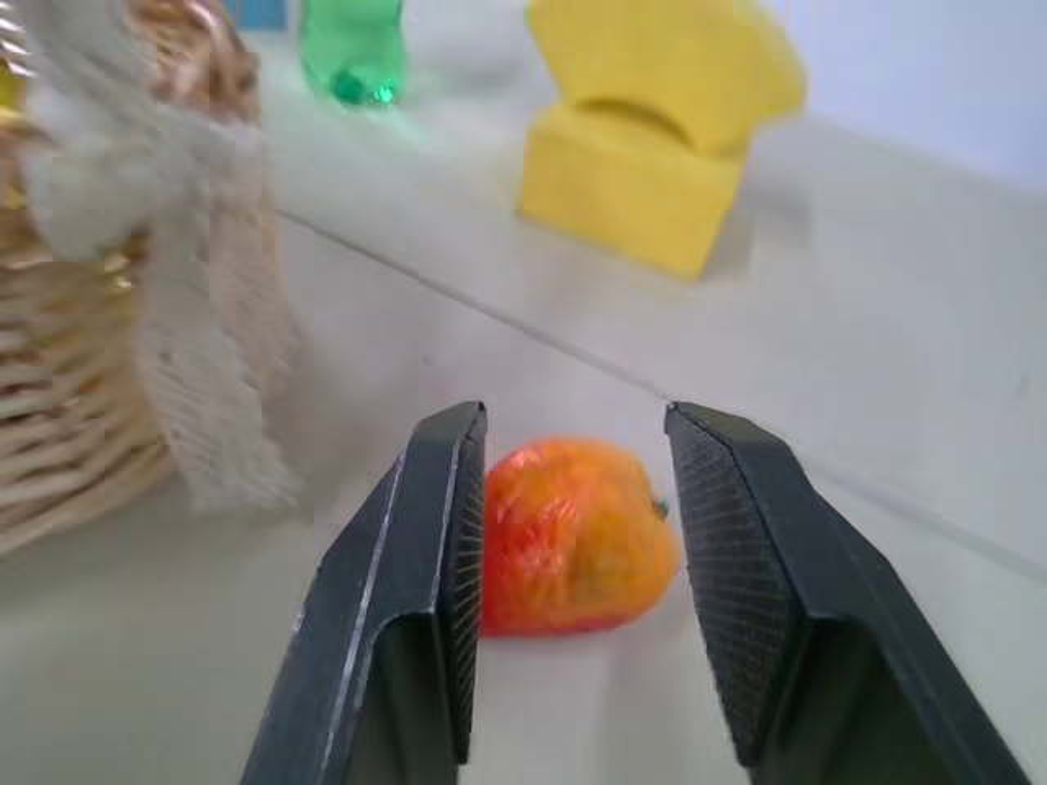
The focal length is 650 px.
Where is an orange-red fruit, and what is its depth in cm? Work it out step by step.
Location: (573, 532)
Edge pixels: (581, 437), (581, 632)
Size in the image = 632 - 437 = 195 px
Actual size ≈ 4.8 cm
Depth = focal length · actual size / size in the image = 650 · 4.8 / 195 = 16.0 cm
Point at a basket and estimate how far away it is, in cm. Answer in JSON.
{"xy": [74, 448], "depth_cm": 14.0}
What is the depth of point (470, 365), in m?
0.242
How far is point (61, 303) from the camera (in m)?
0.119
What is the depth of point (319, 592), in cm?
6.1
